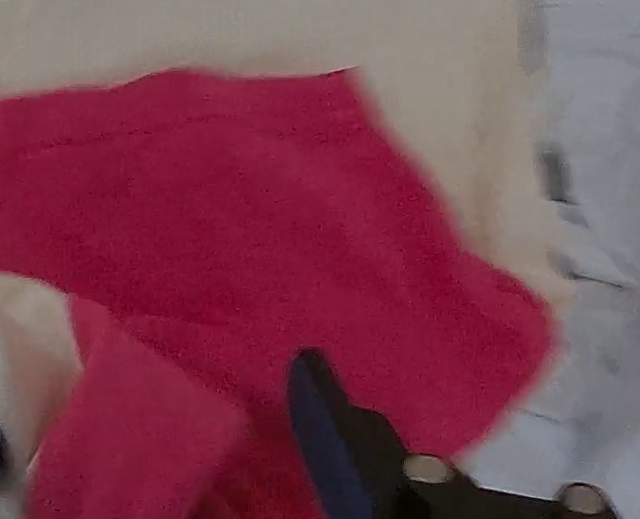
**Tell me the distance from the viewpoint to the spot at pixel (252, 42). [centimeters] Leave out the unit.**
19.6

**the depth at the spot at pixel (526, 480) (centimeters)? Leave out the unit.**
22.9

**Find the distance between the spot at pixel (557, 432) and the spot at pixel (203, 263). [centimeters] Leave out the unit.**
18.0

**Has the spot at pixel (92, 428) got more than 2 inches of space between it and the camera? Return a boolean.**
true

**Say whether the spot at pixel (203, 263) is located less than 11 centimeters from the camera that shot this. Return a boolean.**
false

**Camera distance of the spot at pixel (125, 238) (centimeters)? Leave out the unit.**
15.8

